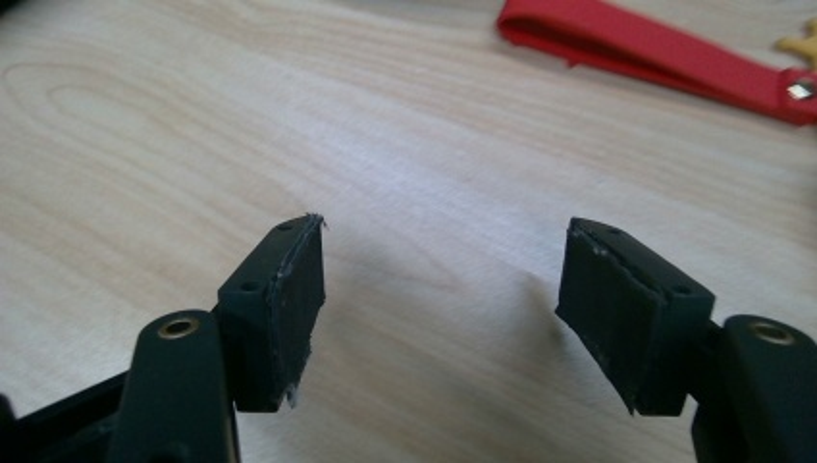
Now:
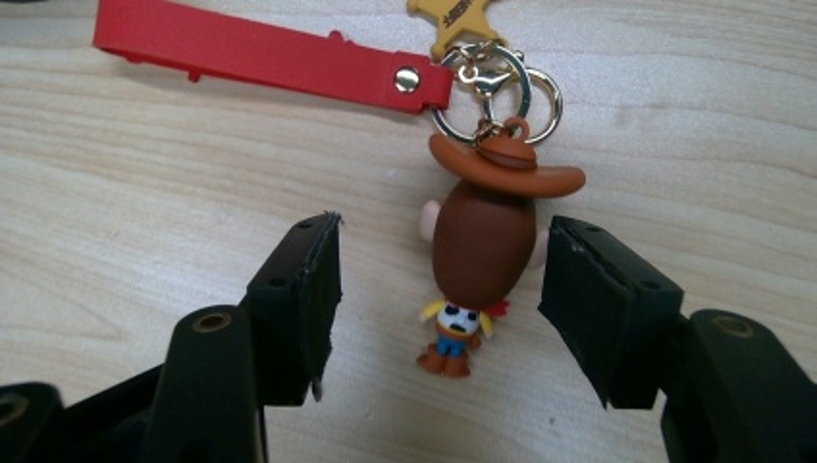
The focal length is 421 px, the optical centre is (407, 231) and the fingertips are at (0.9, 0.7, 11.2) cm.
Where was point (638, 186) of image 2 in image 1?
out of view
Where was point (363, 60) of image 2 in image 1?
[753, 70]
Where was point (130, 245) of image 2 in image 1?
[484, 192]
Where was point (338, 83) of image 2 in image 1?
[731, 83]
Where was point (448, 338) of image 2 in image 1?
out of view
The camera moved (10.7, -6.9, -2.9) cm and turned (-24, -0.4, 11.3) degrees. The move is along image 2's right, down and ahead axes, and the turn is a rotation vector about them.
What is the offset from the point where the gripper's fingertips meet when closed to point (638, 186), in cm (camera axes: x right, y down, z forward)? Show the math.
In image 1: out of view, so can't triangulate
Depth by eye ~ 12.7 cm
Right of the camera = (x - centre x) * depth / focal length = (638 - 407) * 12.7 / 421 = 7.0 cm
Down from the camera = (y - centre y) * depth / focal length = (186 - 231) * 12.7 / 421 = -1.4 cm
From the fingertips = (right, down, depth) - fingertips = (7.0, -1.4, 12.7) - (0.9, 0.7, 11.2) = (6.1, -2.1, 1.5) cm
Between the fingers? no
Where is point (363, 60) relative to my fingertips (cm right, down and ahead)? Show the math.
In image 1: (753, 70)
Lens distortion: small
With the camera's turn undone = (753, 70) rotated by (24, 0.4, -11.3) degrees = (815, -296)
Shift in x = 815 - 363 = 452 px
Pixels from centre = 815 - 407 = 408 px
Depth = (focal length * move right - pixels from centre * move ahead) / shift = (421 * 10.7 - 408 * (-2.9)) / 452 = (4504.7 - (-1183.2)) / 452 = 5687.9 / 452 = 12.6 cm
Right of the camera = (x - centre x) * depth / focal length = (363 - 407) * 12.6 / 421 = -1.3 cm
Down from the camera = (y - centre y) * depth / focal length = (60 - 231) * 12.6 / 421 = -5.1 cm
From the fingertips = (right, down, depth) - fingertips = (-1.3, -5.1, 12.6) - (0.9, 0.7, 11.2) = (-2.2, -5.8, 1.4) cm
Between the fingers? no
